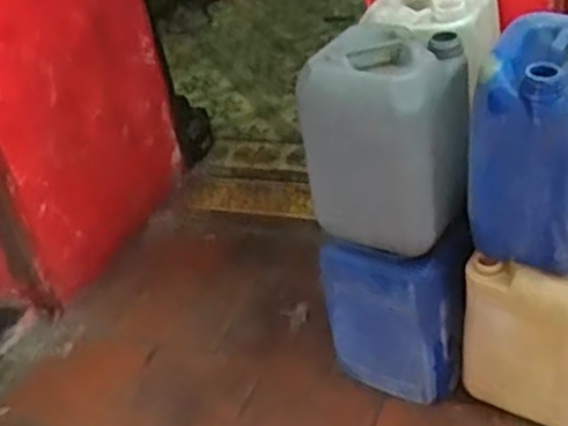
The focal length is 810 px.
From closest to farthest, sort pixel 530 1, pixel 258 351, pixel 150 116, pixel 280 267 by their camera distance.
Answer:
pixel 530 1 < pixel 258 351 < pixel 280 267 < pixel 150 116

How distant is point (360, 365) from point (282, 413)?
0.670 feet

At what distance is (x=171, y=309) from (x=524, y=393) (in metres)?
1.03

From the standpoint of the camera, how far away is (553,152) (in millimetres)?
1328

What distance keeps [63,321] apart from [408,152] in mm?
1181

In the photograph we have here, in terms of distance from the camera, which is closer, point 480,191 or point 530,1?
point 480,191

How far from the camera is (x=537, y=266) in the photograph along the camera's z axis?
1.47 m

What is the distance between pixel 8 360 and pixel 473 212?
1270 mm

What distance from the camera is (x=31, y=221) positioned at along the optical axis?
84.91 inches

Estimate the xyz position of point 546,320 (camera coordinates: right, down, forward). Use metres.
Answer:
(0.492, 0.201, 1.496)

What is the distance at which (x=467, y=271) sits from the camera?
1594 millimetres

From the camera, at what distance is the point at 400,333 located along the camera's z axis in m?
1.70

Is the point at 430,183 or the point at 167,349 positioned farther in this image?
the point at 167,349

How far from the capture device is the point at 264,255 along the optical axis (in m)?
2.36

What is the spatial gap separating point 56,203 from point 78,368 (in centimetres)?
45.4

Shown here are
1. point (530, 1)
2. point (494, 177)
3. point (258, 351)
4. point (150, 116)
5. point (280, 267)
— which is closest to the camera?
point (494, 177)

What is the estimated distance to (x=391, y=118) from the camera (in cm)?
142.6

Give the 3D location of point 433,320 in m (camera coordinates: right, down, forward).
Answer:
(0.309, 0.222, 1.664)

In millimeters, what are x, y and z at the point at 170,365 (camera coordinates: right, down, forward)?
(-284, 382, 2042)

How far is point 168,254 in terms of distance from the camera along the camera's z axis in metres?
2.46

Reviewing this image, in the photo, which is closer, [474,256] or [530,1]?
[474,256]

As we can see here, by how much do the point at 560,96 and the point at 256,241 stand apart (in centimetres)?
127.6

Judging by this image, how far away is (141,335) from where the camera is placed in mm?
2150
